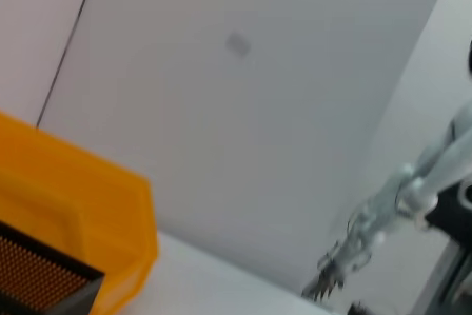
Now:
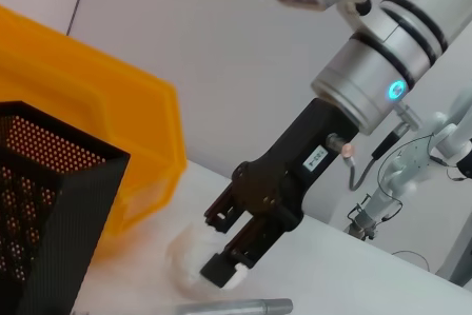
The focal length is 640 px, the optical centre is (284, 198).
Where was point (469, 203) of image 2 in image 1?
[438, 249]
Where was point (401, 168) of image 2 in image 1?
[370, 218]
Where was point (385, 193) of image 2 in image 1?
[354, 243]
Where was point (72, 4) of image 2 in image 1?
[48, 81]
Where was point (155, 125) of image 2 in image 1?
[129, 217]
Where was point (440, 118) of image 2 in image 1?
[408, 170]
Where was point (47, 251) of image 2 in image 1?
out of view
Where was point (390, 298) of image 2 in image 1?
out of view
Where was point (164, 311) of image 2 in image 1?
out of view
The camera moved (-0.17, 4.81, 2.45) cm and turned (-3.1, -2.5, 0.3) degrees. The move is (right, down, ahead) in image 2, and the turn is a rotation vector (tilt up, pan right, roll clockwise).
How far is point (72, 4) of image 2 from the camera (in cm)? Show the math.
In image 1: (48, 81)
Lens distortion: small
With the camera's turn undone = (48, 81) rotated by (3.1, 2.5, -0.3) degrees = (76, 48)
Disparity in y = 48 - 4 = 44 px
Pixels from centre = 48 - 198 = -150 px
Depth = (focal length * move down - pixels from centre * move ahead) / disparity = (640 * 4.81 - (-150) * 2.45) / 44 = (3078.4 - (-367.5)) / 44 = 3445.9 / 44 = 78.3 cm
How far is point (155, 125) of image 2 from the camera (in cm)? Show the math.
In image 1: (129, 217)
Lens distortion: small
With the camera's turn undone = (129, 217) rotated by (3.1, 2.5, -0.3) degrees = (158, 183)
Disparity in y = 183 - 125 = 58 px
Pixels from centre = 183 - 198 = -15 px
Depth = (focal length * move down - pixels from centre * move ahead) / disparity = (640 * 4.81 - (-15) * 2.45) / 58 = (3078.4 - (-36.75)) / 58 = 3115.15 / 58 = 53.7 cm
